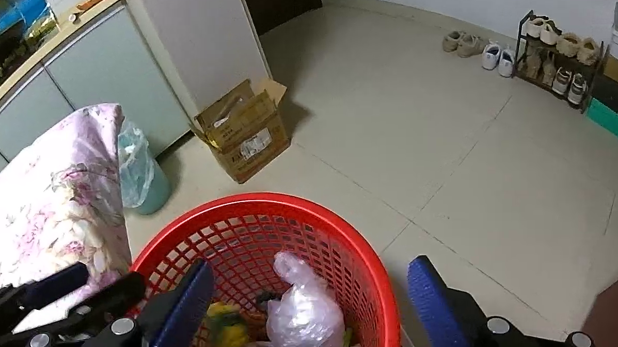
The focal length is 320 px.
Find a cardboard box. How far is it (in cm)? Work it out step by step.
Position in the image: (243, 131)
Opposite edges: (213, 154), (279, 101)
Size in pixels = √((279 − 213)² + (154 − 101)²) = 85 px
Physical size ≈ 29.5 cm
Depth = focal length × physical size / size in pixels = 320 × 29.5 / 85 = 111.1 cm
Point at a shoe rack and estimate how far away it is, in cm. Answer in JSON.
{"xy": [530, 42], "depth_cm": 107.6}
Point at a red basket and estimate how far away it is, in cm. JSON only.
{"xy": [237, 233], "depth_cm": 26.1}
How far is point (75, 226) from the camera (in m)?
0.26
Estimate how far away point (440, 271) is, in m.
0.81
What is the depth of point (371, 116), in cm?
125.2
